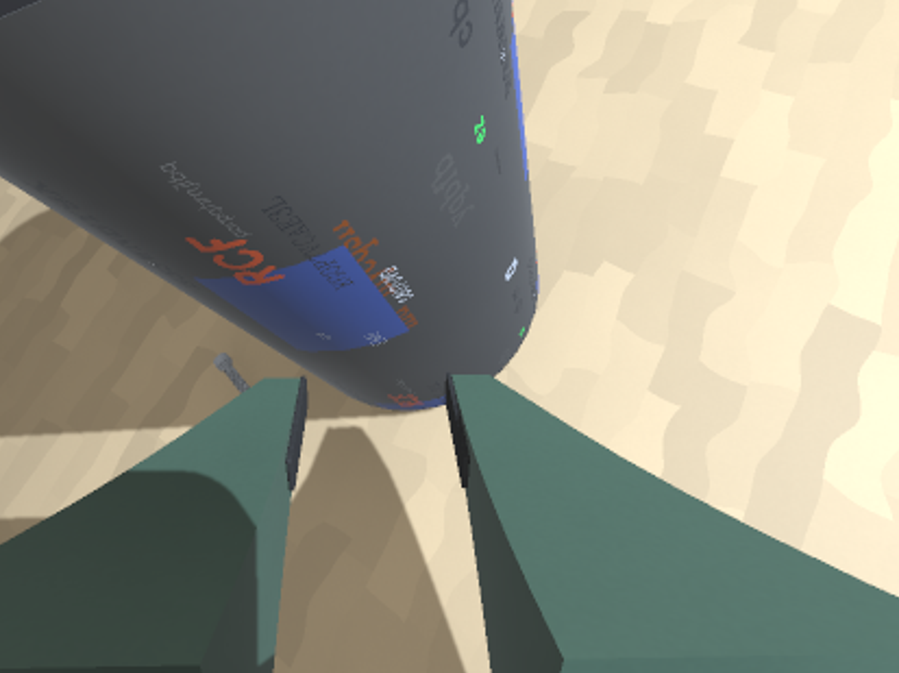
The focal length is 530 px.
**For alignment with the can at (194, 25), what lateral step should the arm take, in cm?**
Approximately 1.2 cm left.

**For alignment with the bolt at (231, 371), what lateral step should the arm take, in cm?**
Approximately 4.0 cm left.

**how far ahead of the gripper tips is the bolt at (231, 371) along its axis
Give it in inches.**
Around 1.9 in to go.

